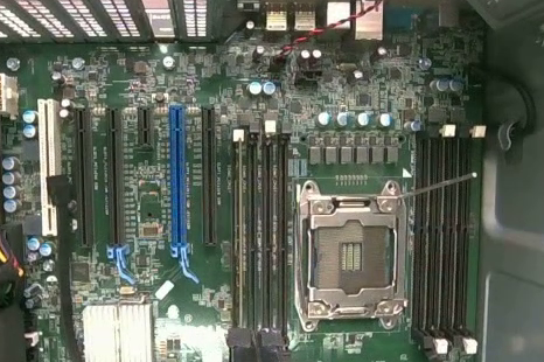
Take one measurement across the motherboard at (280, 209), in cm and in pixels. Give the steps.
True span ~ 31.5 cm
Opposite edges: (16, 221), (479, 200)
Span in the image = sqrt((479 - 16)**2 + (221 - 200)**2) = 463 px
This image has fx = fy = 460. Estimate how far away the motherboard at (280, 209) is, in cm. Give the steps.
Distance = focal length * true span / span in the image = 460 * 31.5 / 463 = 31.3 cm
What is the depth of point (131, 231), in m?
0.309
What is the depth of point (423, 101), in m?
0.310
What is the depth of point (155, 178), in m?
0.306
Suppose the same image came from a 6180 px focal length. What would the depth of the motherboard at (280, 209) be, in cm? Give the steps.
Distance = focal length * true span / span in the image = 6180 * 31.5 / 463 = 420.5 cm
